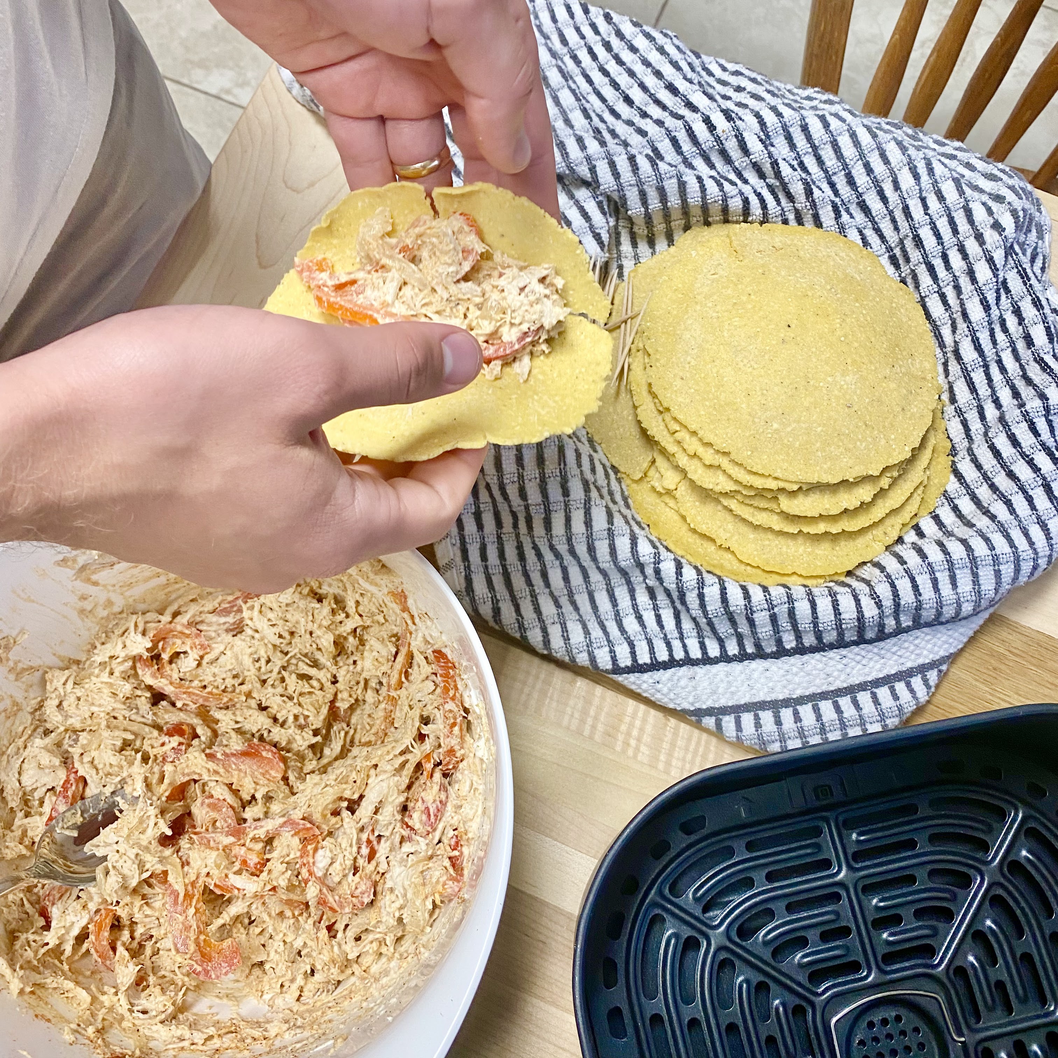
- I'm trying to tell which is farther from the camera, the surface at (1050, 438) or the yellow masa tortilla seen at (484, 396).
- The surface at (1050, 438), by depth.
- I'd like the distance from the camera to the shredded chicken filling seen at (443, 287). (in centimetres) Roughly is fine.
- It's roughly 47 centimetres from the lens.
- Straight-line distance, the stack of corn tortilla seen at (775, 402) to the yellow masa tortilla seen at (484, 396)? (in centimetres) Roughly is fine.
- About 13 centimetres, straight-line.
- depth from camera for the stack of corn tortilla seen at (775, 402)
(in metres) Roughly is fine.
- 0.53 metres.
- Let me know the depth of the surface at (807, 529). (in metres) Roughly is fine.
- Around 0.54 metres.
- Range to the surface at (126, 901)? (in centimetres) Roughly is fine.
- 47 centimetres, roughly.
